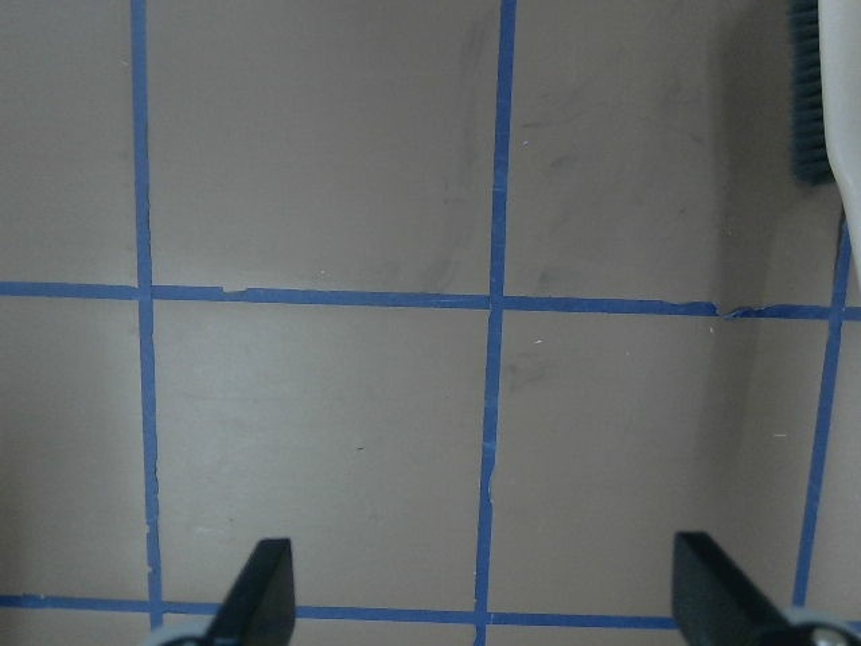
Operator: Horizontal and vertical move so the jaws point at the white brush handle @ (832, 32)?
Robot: right by 219mm / up by 208mm
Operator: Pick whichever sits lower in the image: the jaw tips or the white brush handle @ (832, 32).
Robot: the jaw tips
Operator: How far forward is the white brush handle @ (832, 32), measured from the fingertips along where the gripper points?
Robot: 217mm
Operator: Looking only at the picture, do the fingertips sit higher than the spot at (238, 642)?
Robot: yes
